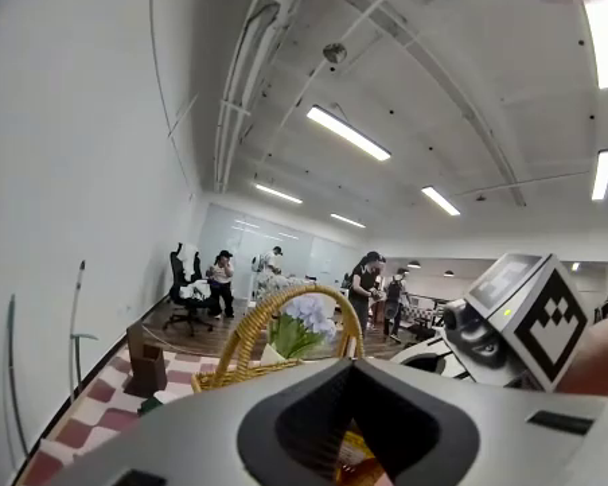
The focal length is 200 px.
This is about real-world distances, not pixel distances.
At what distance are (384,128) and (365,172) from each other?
1.09 meters

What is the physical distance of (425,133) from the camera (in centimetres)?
219.3

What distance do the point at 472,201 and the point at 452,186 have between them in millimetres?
629

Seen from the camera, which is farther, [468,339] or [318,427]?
[468,339]

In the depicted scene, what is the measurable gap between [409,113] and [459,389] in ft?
9.24

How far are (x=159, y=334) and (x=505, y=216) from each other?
5.62 meters

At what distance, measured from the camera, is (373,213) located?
4840mm

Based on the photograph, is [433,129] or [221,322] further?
[221,322]

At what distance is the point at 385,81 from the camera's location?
5.822 ft

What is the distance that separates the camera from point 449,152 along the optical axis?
7.499 feet

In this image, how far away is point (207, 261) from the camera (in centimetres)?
438.9

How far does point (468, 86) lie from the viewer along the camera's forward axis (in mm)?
1362

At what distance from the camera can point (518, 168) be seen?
184.0 centimetres

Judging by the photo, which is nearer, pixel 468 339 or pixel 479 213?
pixel 468 339

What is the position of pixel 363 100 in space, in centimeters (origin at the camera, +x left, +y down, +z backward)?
(-64.7, -172.4, -210.9)

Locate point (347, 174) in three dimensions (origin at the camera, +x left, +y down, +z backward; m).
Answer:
(-0.784, -1.292, -3.650)

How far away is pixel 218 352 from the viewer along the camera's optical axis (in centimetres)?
204.2
